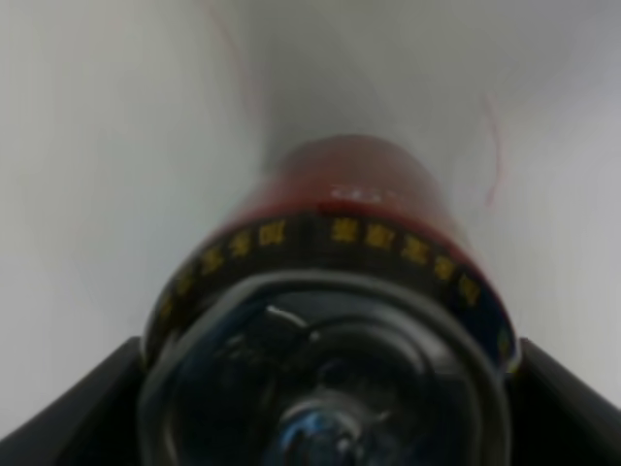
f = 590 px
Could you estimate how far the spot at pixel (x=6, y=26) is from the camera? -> ~19.6 cm
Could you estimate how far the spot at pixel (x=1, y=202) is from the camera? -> ~21.3 cm
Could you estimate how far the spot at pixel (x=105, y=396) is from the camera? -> ~9.3 cm
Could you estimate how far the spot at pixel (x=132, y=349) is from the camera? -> ~10.8 cm
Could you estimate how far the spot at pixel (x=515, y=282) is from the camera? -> ~19.3 cm
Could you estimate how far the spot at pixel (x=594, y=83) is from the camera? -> ~17.4 cm
